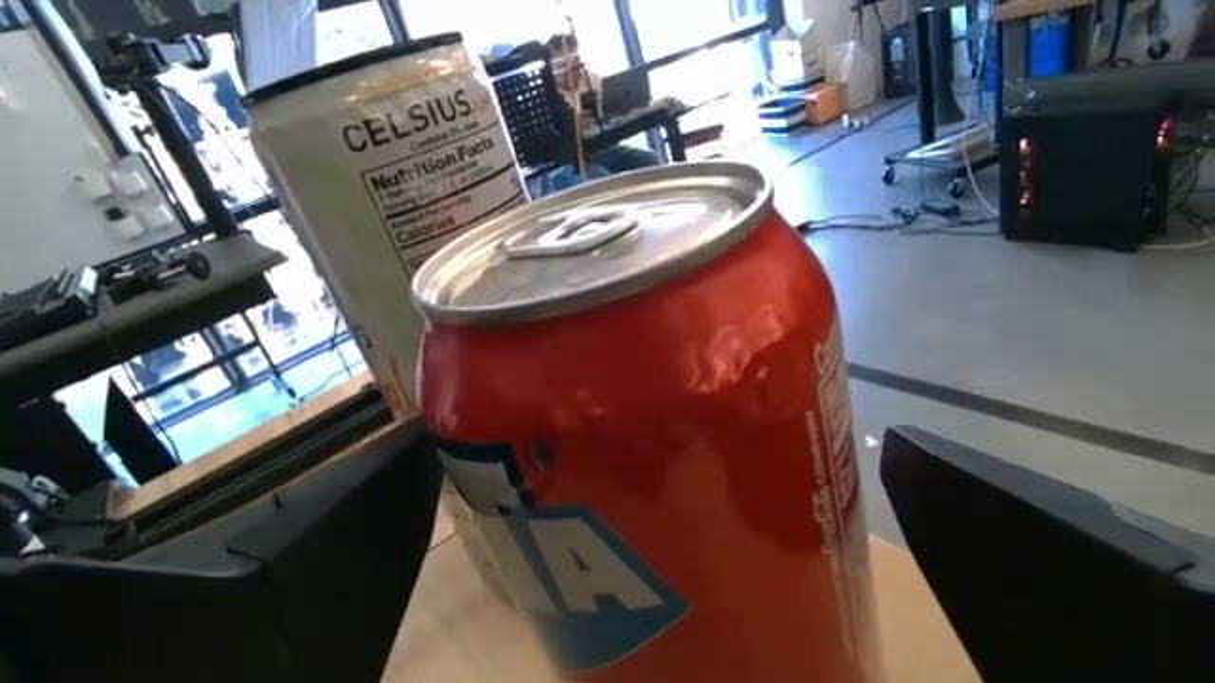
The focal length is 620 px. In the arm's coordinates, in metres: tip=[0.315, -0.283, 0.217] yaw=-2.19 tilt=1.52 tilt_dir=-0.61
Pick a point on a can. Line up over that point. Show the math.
Can: pixel (635, 376)
Where the gripper would land: (680, 449)
Offset right in the picture ≈ 0.000 m
Offset up in the picture ≈ -0.029 m (measured parallel to the ground, though from here the point appears above the landing spot)
Picture right, in the arm's axes = (cos(yaw), sin(yaw)) = (cos(-2.19), sin(-2.19)) = (-0.580, -0.814)
Picture up, in the arm's axes = (-sin(yaw), cos(yaw)) = (0.814, -0.580)
Move = offset right × picture right + offset up × picture up = 0.000 × (-0.580, -0.814) + (-0.029) × (0.814, -0.580) = (-0.024, 0.017) m
New position = tip + move = (0.315, -0.283) + (-0.024, 0.017) = (0.291, -0.266) m
Distance to move = √((-0.024)² + 0.017²) = 0.029 m
Already lined up (within 0.02 m)? 0.029 ≥ 0.02, so no
